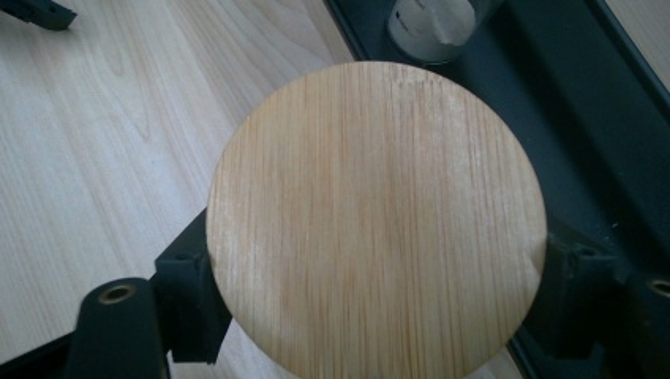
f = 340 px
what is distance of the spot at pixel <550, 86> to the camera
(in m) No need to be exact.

0.24 m.

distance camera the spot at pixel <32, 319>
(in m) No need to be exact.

0.19 m.

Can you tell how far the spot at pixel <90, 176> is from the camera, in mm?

206 mm.

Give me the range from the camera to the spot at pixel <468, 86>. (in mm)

234 mm.

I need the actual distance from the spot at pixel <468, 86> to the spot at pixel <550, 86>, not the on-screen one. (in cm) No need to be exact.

6 cm.

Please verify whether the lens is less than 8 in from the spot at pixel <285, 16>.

Nope.

